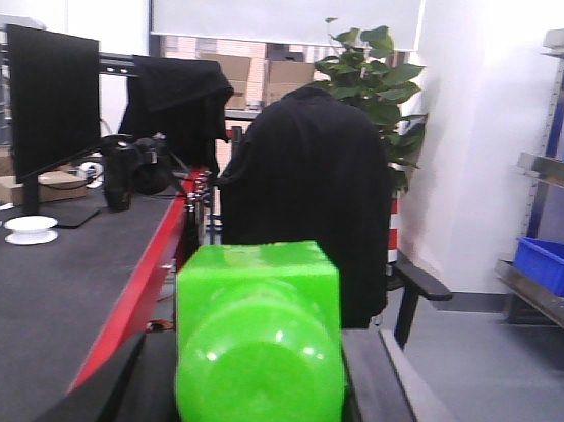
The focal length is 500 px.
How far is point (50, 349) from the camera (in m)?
0.695
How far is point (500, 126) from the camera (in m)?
2.427
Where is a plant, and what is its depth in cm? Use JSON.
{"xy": [364, 81], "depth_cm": 289.2}
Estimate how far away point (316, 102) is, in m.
1.587
